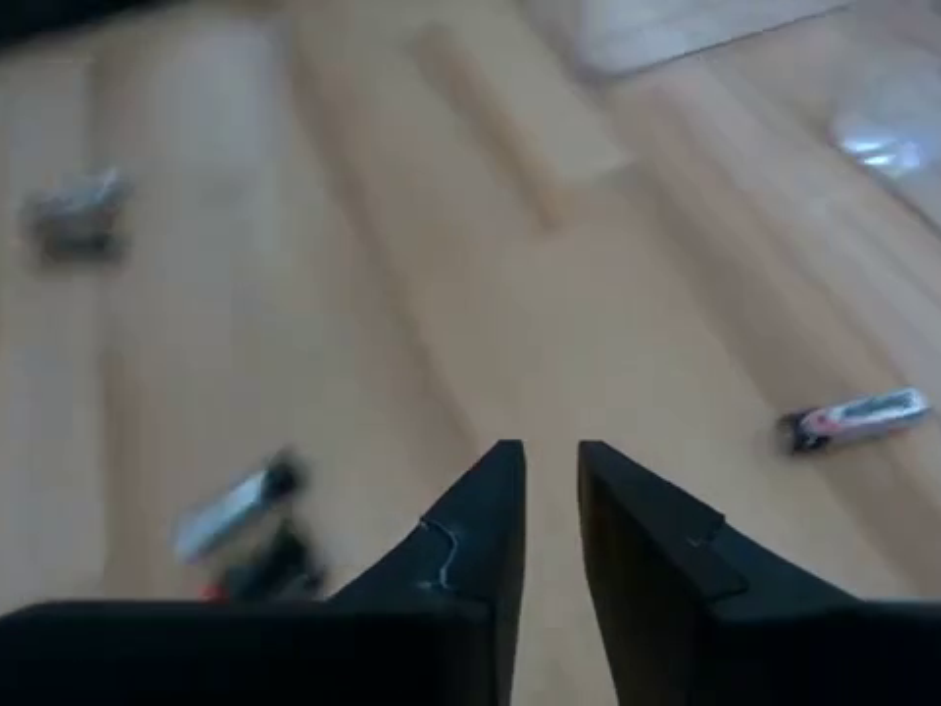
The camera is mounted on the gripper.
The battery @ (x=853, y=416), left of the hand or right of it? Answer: right
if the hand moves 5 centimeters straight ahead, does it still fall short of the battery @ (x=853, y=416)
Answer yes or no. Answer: yes
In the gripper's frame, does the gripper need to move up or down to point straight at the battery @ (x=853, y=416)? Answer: down
